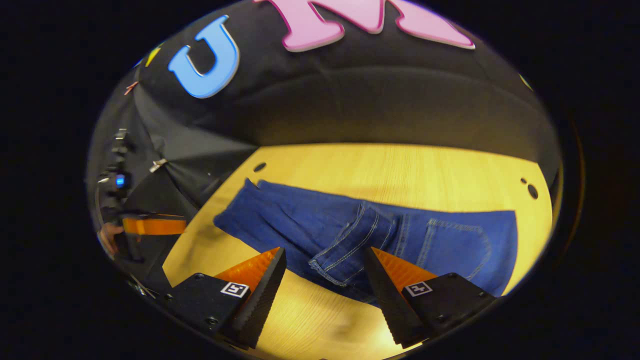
Operator: Please report the distance between the lens and point (352,102). Roughly is fine.
Robot: 28 centimetres.
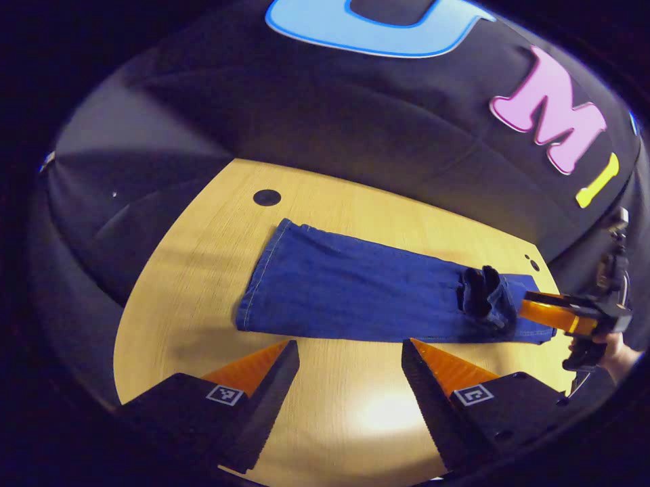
Operator: Please report the distance between the lens and the black cloth wall at (339,129). Roughly is fine.
Robot: 33 centimetres.
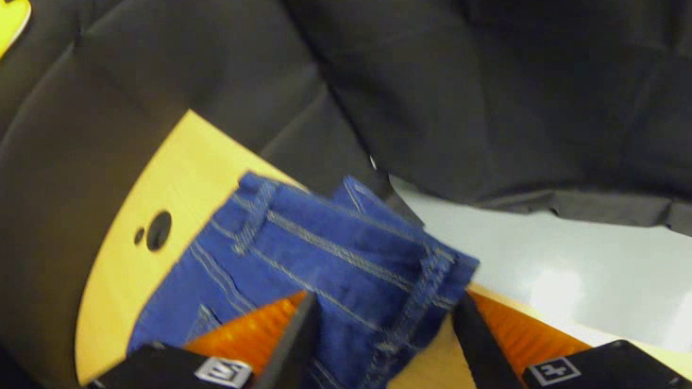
Operator: Please report the distance between the lens and point (475,169). Roughly is fine.
Robot: 58 centimetres.
